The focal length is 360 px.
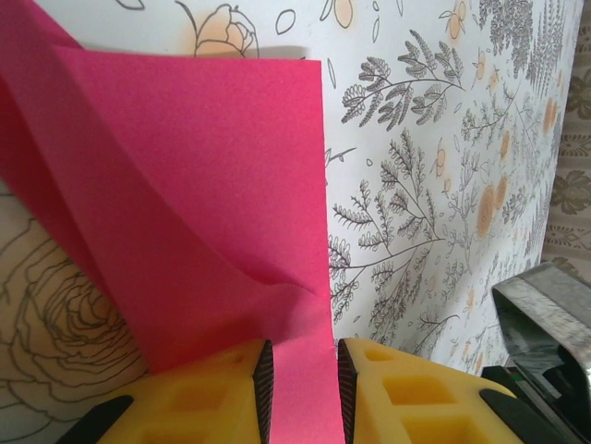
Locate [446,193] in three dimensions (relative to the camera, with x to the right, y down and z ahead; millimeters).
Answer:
(80, -16, 193)

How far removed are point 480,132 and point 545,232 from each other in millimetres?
458

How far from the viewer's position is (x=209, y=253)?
0.256 feet

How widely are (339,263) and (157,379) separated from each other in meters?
0.07

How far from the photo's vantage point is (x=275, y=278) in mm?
96

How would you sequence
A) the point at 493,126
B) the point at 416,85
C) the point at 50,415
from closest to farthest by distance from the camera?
1. the point at 50,415
2. the point at 416,85
3. the point at 493,126

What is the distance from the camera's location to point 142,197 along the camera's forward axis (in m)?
0.07

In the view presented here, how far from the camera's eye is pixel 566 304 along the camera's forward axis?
0.11m

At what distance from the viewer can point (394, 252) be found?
0.16 m

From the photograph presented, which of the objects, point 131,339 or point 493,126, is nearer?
point 131,339

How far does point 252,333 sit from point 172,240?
3.4cm

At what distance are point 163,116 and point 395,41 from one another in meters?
0.10

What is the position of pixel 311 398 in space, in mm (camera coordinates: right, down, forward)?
(4, 56, 114)

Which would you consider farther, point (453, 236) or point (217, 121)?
point (453, 236)

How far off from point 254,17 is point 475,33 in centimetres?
15.6

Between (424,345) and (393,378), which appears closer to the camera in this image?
(393,378)

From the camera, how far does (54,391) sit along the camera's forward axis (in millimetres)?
63

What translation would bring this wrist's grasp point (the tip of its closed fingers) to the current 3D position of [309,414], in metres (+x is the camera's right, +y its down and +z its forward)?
(0.002, 0.027, 0.021)

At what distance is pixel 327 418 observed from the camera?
0.12 meters

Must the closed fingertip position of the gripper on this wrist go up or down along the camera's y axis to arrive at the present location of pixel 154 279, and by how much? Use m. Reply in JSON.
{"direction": "up", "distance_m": 0.023}

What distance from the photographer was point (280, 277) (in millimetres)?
97

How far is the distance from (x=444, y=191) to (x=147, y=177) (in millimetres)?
163

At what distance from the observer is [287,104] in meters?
0.09

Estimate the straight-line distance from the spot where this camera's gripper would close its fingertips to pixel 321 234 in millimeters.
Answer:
34

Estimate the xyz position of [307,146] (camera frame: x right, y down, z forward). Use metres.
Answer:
(0.002, -0.020, 0.095)

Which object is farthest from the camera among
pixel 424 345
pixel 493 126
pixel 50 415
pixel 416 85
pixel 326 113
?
pixel 493 126

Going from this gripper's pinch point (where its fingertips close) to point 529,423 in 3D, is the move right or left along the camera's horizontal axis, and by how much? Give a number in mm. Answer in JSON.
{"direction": "right", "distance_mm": 33}
